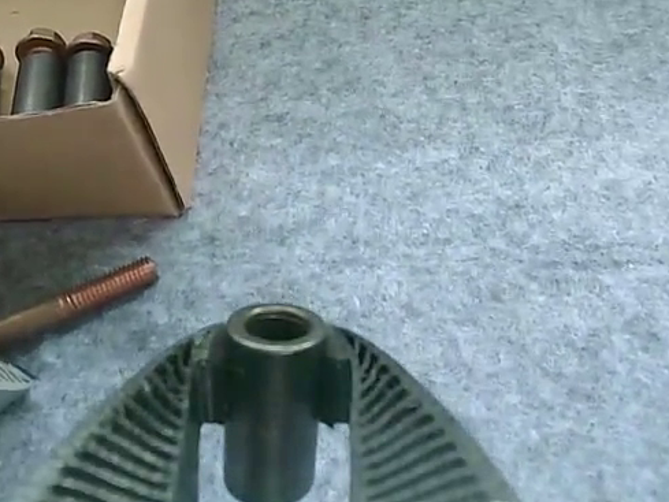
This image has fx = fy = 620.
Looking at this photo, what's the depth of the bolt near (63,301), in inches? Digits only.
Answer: 7.5
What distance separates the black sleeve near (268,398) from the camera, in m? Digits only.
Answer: 0.112
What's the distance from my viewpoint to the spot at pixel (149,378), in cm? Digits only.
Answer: 10.7
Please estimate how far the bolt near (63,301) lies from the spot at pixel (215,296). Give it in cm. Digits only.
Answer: 4.5
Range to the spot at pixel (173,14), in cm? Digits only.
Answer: 19.8
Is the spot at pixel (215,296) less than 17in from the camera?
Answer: yes
